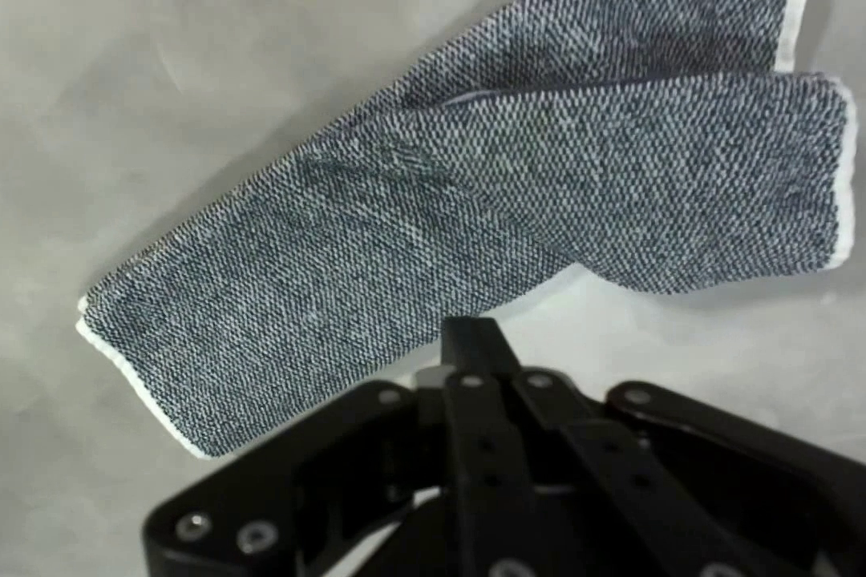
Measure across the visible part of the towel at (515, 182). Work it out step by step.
Real size ≈ 39.9 cm
Edge pixels: (81, 316), (840, 83)
Size in pixels = sqrt((840 - 81)^2 + (316 - 83)^2) = 794 px
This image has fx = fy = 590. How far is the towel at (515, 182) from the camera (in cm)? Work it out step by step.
Distance = focal length * real size / size in pixels = 590 * 39.9 / 794 = 29.6 cm
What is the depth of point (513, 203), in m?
0.301
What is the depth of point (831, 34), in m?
0.299
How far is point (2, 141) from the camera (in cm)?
32.9
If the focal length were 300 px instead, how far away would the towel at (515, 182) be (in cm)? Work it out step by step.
Distance = focal length * real size / size in pixels = 300 * 39.9 / 794 = 15.1 cm
